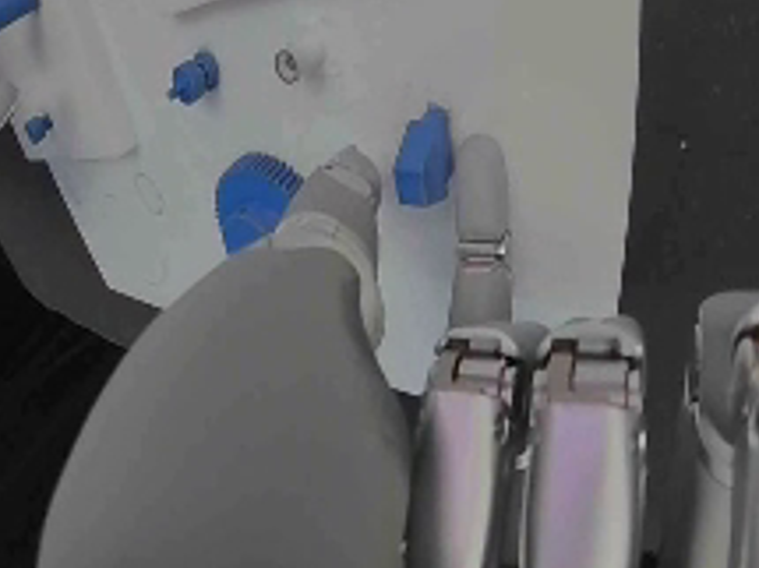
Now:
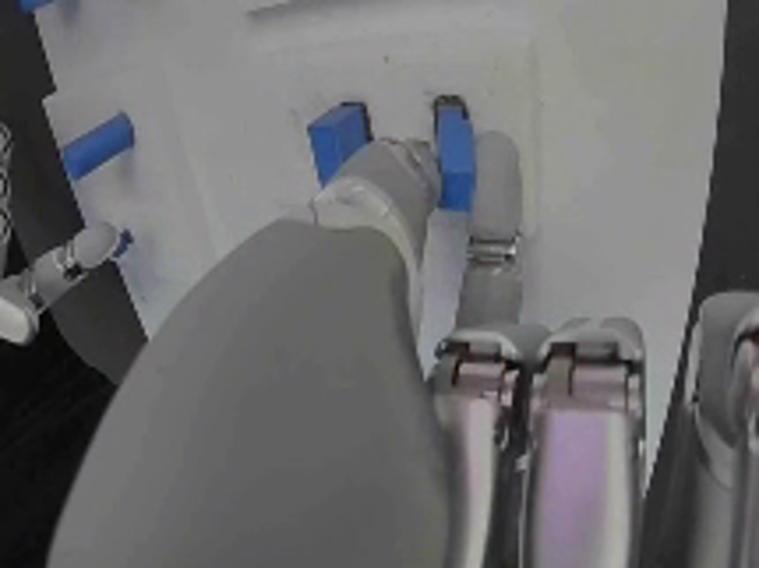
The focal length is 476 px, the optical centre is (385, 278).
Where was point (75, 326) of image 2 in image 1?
[30, 266]
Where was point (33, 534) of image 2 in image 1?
[14, 502]
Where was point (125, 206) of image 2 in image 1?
[37, 77]
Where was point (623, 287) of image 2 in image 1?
out of view
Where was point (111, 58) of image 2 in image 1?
out of view
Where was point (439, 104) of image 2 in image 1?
out of view
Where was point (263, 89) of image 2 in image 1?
out of view
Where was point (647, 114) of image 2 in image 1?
out of view
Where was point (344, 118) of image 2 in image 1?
out of view
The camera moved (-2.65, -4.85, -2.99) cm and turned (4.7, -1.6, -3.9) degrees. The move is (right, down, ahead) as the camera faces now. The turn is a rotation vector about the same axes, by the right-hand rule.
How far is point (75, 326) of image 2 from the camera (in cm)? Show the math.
Same point in image 1: (30, 266)
Lens distortion: too large to triangulate
Estimated depth ≈ 53.7 cm
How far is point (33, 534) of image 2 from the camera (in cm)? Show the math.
Same point in image 1: (14, 502)
Lens distortion: too large to triangulate
Estimated depth ≈ 75.1 cm
